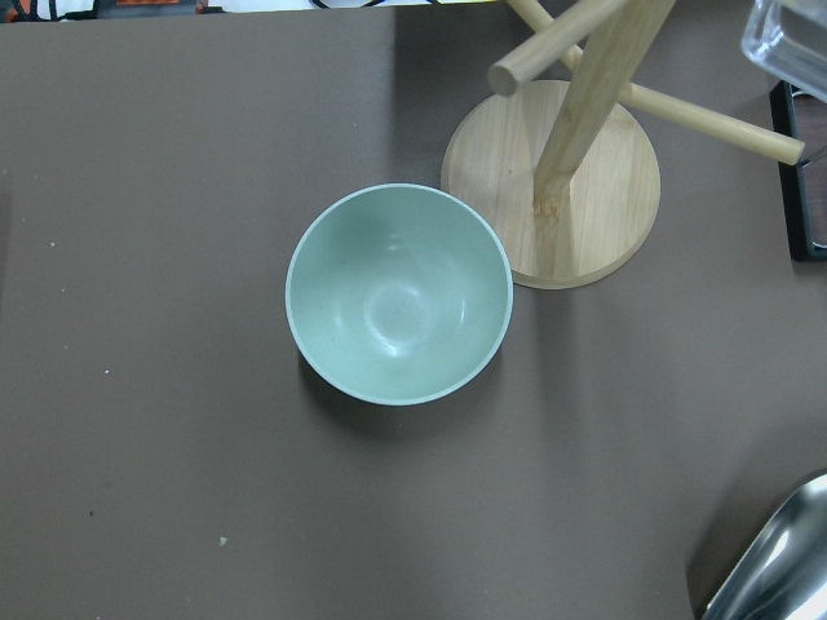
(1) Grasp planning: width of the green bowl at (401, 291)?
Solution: 13.3 centimetres
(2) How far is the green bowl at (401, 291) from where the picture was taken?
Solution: 40.1 centimetres
